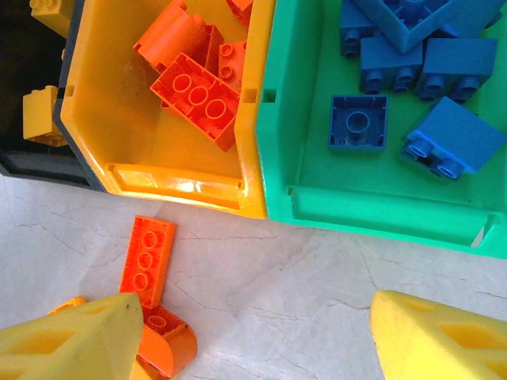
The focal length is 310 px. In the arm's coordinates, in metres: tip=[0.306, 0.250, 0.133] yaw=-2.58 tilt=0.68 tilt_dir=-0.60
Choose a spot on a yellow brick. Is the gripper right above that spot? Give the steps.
Yellow brick: pixel (40, 128)
Going straight down, the gripper lands at: (310, 270)
Offset right in the picture ≈ -0.210 m
Offset up in the picture ≈ 0.113 m
Picture right, in the arm's axes = (cos(yaw), sin(yaw)) = (cos(-2.58), sin(-2.58)) = (-0.846, -0.533)
Picture up, in the arm's axes = (-sin(yaw), cos(yaw)) = (0.533, -0.846)
Move = offset right × picture right + offset up × picture up = -0.210 × (-0.846, -0.533) + 0.113 × (0.533, -0.846) = (0.238, 0.016) m
New position = tip + move = (0.306, 0.250) + (0.238, 0.016) = (0.544, 0.266) m
Length of the move = √(0.238² + 0.016²) = 0.239 m
Lined up (within 0.02 m)? 0.239 ≥ 0.02, so no
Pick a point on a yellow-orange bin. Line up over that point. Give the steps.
Yellow-orange bin: pixel (143, 152)
Going straight down, the gripper lands at: (310, 270)
Offset right in the picture ≈ -0.119 m
Offset up in the picture ≈ 0.088 m
Picture right, in the arm's axes = (cos(yaw), sin(yaw)) = (cos(-2.58), sin(-2.58)) = (-0.846, -0.533)
Picture up, in the arm's axes = (-sin(yaw), cos(yaw)) = (0.533, -0.846)
Move = offset right × picture right + offset up × picture up = -0.119 × (-0.846, -0.533) + 0.088 × (0.533, -0.846) = (0.148, -0.011) m
New position = tip + move = (0.306, 0.250) + (0.148, -0.011) = (0.454, 0.239) m
Length of the move = √(0.148² + (-0.011)²) = 0.148 m
Lined up before moving (within 0.02 m)? 0.148 ≥ 0.02, so no
